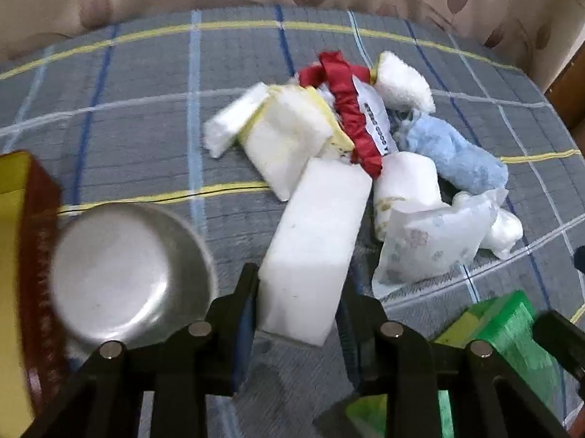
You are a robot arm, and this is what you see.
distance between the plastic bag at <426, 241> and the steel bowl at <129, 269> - 17 centimetres.
